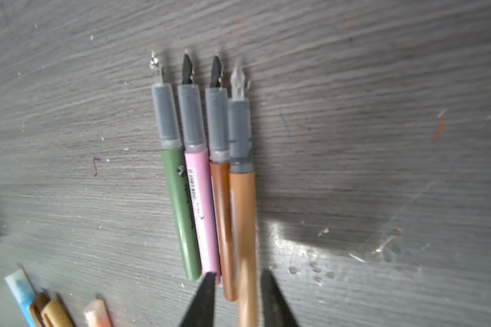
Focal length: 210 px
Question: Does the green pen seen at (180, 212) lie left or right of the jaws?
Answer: left

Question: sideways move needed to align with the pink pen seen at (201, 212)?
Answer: left 2.0 cm

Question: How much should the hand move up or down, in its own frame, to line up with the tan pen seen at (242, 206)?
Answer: up 2.4 cm

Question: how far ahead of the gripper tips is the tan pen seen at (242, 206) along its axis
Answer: 2.0 cm

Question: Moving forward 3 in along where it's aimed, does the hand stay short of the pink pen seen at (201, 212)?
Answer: no

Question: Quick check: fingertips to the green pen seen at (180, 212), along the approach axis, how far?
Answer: 3.5 cm

